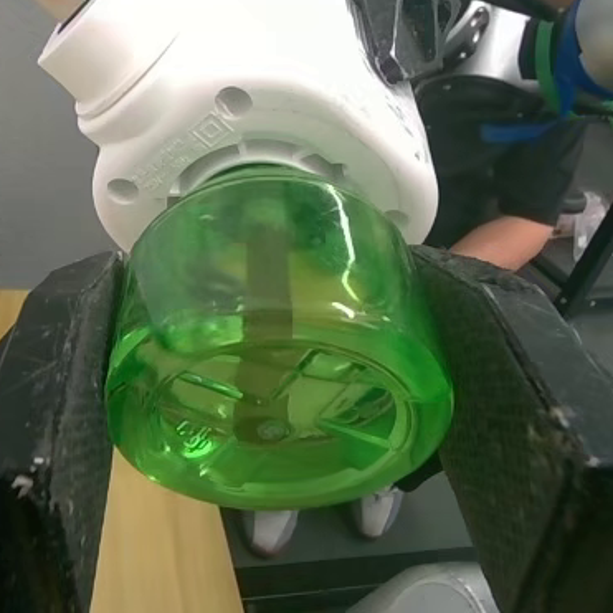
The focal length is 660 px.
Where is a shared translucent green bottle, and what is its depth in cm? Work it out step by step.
Position in the image: (276, 380)
Opposite edges: (116, 337), (433, 337)
Apparent size = 433 - 116 = 317 px
Real size ≈ 3.9 cm
Distance = focal length · real size / apparent size = 660 · 3.9 / 317 = 8.1 cm
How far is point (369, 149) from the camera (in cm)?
10.7
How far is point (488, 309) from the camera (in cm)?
7.3
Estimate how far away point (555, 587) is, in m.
0.064
